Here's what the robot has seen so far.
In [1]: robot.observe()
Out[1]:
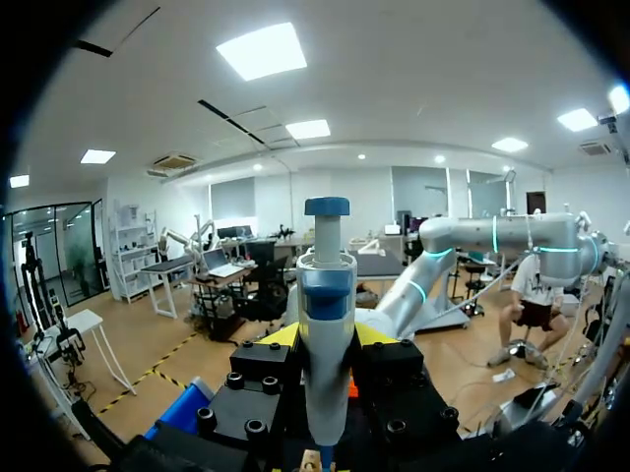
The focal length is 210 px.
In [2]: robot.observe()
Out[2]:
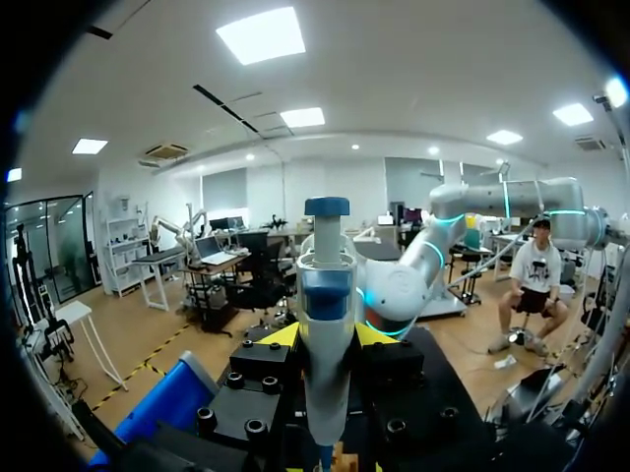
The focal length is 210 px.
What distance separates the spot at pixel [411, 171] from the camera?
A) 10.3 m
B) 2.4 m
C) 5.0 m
C
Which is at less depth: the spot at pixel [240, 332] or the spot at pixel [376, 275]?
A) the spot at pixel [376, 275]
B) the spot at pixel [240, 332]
A
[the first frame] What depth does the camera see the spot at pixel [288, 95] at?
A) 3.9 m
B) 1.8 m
B
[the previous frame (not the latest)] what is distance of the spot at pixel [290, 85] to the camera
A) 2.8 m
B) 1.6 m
B
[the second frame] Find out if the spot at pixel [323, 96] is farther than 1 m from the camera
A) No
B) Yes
B
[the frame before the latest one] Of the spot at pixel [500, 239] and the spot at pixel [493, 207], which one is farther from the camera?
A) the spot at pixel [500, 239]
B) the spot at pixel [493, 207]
B
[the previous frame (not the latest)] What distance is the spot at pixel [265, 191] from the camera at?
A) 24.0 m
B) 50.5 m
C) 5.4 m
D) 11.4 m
C
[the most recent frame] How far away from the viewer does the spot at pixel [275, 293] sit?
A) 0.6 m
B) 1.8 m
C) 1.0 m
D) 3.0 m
B
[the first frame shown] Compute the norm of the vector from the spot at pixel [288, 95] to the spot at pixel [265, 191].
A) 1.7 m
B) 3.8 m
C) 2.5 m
B
